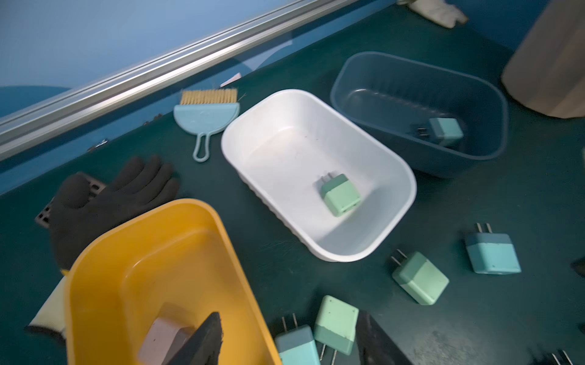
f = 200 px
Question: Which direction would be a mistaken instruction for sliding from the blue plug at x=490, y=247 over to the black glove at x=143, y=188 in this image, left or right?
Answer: right

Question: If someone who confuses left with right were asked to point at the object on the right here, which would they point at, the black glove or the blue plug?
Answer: the black glove

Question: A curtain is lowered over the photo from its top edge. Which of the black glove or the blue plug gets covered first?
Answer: the black glove

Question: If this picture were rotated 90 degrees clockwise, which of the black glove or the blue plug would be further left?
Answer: the blue plug

